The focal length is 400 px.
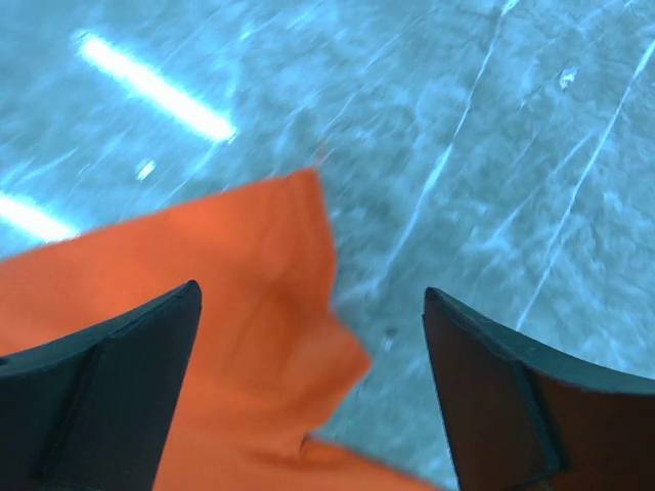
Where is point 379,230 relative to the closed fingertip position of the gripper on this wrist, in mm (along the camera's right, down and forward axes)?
(38, -28, 93)

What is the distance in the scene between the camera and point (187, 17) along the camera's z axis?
7.77 inches

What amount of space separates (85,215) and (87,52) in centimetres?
8.0

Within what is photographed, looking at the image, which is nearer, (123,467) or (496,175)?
(123,467)

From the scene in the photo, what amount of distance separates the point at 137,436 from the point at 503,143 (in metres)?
0.241

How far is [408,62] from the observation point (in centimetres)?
22.4

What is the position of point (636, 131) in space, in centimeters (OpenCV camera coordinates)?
(20.6, -7.7, 26.3)

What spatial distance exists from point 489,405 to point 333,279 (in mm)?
159

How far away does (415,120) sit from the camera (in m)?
0.231

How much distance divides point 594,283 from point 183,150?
0.940 feet

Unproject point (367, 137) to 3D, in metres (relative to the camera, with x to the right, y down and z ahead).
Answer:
(0.024, -0.063, 0.228)

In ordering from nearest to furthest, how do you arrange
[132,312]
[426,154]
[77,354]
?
[77,354] < [132,312] < [426,154]

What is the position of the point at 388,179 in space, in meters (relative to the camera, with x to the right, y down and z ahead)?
(0.037, -0.040, 0.236)

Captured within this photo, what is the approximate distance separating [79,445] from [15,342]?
0.181m

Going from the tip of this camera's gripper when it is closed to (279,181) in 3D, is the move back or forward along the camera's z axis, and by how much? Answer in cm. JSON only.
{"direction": "forward", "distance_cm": 7.4}

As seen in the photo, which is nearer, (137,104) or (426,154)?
(137,104)

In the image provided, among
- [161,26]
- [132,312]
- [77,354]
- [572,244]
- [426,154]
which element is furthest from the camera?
[572,244]

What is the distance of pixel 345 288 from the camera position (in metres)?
0.246

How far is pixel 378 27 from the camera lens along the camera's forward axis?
0.216 meters

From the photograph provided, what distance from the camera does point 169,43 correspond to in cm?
19.8

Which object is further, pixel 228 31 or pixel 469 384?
pixel 228 31

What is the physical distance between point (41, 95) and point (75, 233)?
6.9 centimetres

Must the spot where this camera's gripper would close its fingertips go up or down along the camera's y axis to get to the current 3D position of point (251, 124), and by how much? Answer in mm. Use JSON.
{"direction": "up", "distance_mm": 84}

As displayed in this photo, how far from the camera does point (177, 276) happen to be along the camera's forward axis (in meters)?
0.224

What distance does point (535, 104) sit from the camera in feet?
0.802

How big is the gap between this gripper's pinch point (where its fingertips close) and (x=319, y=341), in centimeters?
10.8

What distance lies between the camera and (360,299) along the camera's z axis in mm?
249
